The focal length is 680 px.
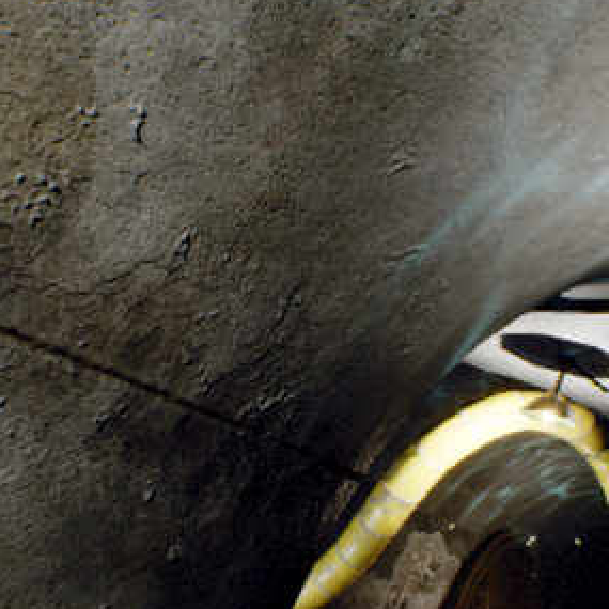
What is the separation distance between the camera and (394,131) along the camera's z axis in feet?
4.50

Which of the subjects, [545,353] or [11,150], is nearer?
[11,150]

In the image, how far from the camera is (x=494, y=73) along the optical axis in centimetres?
140

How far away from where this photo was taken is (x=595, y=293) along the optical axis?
4280 millimetres

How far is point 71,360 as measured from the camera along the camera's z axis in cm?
117

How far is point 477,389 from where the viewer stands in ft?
24.4

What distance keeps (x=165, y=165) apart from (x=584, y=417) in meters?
6.43

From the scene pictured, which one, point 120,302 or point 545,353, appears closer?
point 120,302

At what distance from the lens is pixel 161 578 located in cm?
146

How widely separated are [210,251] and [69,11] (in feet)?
1.46

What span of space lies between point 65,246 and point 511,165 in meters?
1.00

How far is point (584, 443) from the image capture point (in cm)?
690

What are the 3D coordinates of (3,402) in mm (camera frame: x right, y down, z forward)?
(-497, 167, 1099)

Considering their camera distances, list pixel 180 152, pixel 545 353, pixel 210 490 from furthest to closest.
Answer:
pixel 545 353, pixel 210 490, pixel 180 152

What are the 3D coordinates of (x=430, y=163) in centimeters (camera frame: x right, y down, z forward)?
(26, -27, 147)

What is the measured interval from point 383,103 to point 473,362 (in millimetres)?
5545

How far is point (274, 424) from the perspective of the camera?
1597 mm

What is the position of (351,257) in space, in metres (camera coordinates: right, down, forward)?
(0.10, -0.09, 1.50)

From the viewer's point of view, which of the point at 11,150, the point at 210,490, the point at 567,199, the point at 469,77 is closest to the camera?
the point at 11,150

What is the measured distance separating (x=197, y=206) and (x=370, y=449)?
119 centimetres

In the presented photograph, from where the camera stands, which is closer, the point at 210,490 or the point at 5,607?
the point at 5,607

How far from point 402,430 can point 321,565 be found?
73.2 inches

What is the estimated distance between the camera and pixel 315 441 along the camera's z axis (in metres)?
1.76
